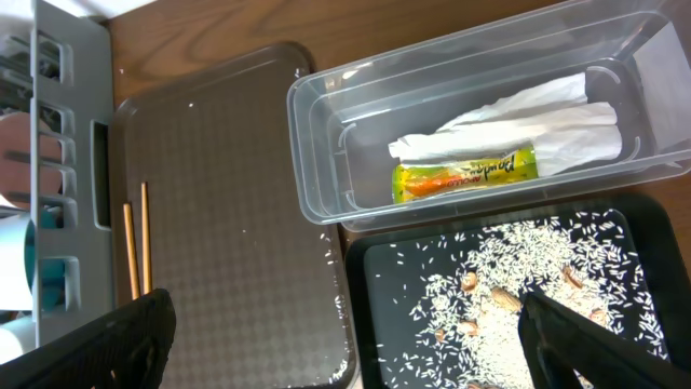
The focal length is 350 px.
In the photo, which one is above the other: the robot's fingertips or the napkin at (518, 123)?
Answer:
the napkin at (518, 123)
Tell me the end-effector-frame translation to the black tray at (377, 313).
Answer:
35 mm right, then 194 mm down, then 207 mm forward
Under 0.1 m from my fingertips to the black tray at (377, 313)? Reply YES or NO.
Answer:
NO
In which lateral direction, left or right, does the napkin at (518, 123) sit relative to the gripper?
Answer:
right
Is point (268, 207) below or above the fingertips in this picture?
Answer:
above
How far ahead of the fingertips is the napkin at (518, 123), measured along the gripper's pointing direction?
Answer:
approximately 257 mm
